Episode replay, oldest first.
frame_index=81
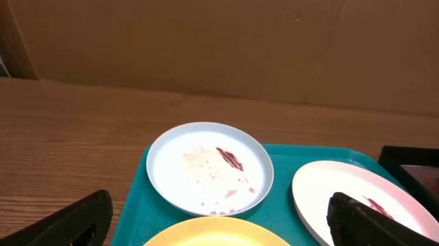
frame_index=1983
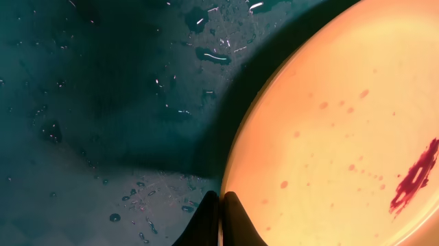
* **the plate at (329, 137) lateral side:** right
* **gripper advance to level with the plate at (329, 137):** 0.9 inches
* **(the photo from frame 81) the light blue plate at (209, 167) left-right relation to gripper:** left
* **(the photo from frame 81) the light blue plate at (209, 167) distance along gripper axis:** 7.9 inches
